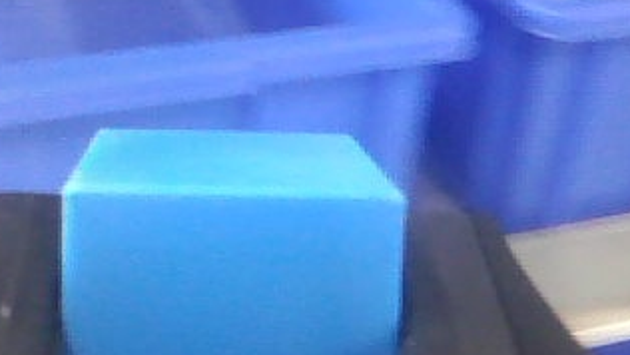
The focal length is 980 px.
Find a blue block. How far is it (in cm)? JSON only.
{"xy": [232, 266], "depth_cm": 10.2}
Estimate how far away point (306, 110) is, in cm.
47.3
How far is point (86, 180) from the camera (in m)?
0.104
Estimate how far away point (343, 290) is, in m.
0.103
